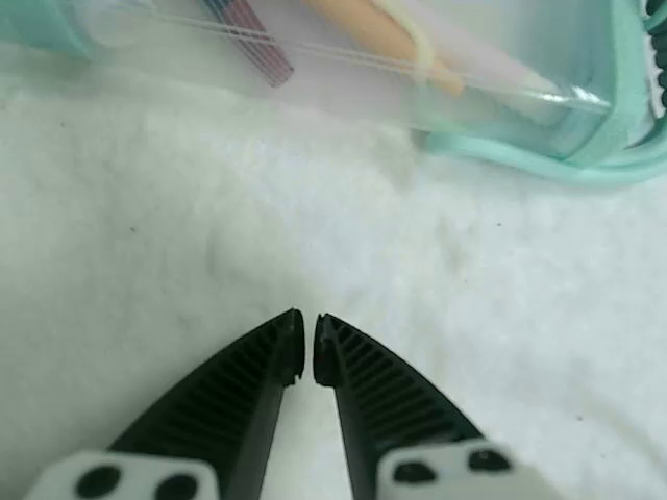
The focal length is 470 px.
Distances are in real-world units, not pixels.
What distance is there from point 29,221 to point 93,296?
1.28 inches

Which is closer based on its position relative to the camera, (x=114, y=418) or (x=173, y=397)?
(x=173, y=397)

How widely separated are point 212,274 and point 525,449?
13.1 centimetres

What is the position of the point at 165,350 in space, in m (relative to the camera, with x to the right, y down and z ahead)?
(-0.060, 0.034, 0.159)

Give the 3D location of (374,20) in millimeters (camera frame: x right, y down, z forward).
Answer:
(11, -77, 159)

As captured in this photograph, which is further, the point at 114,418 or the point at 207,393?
the point at 114,418

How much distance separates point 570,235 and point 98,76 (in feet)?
0.598

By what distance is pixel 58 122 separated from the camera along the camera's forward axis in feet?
0.531

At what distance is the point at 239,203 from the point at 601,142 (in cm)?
12.6

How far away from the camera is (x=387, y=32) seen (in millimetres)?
159

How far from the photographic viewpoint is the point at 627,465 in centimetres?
17.6

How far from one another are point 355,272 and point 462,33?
91mm

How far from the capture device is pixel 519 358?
6.95 inches

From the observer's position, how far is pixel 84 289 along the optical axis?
158 millimetres

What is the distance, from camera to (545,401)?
0.176m

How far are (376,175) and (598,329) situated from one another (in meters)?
0.103

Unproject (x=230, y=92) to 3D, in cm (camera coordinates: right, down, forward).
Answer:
(-4.1, -5.7, 17.1)

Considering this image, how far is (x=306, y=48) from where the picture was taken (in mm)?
164

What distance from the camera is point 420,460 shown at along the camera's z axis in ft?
0.262

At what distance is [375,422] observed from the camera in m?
0.093

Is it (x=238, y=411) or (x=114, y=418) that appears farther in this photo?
(x=114, y=418)
